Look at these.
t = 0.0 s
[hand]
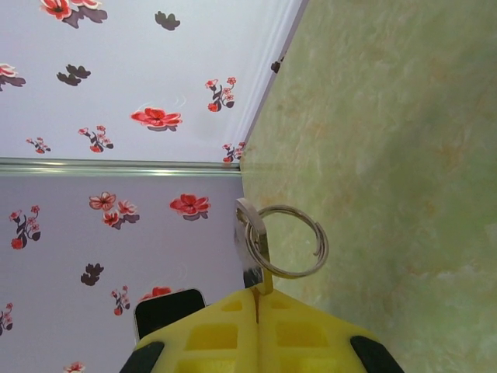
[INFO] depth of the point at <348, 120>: 38.5 cm
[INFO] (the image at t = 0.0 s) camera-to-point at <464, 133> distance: 23.8 cm
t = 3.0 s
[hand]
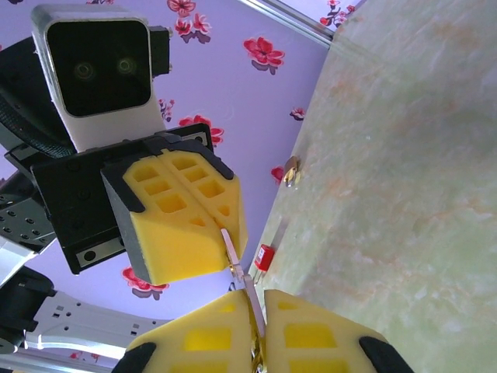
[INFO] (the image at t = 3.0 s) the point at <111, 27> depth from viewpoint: 12.7 cm
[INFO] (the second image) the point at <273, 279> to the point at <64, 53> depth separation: 45.2 cm
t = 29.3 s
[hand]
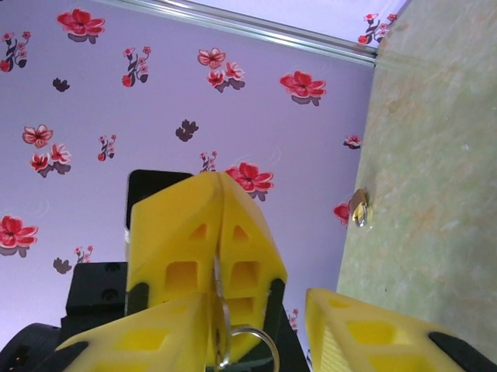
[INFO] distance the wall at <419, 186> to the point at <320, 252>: 34.9 cm
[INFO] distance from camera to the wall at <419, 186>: 39.7 cm
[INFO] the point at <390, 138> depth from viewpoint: 51.6 cm
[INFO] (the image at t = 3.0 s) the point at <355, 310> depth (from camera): 34.0 cm
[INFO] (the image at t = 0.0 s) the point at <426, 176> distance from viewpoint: 27.2 cm
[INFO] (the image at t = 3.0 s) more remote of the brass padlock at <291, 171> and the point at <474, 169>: The brass padlock at <291, 171>
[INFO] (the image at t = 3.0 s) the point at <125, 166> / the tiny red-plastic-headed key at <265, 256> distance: 51.7 cm
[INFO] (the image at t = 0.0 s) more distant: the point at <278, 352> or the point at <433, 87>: The point at <433, 87>
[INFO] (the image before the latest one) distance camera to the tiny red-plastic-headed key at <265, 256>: 62.4 cm
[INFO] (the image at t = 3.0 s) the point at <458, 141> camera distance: 29.2 cm
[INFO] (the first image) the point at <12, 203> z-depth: 77.4 cm
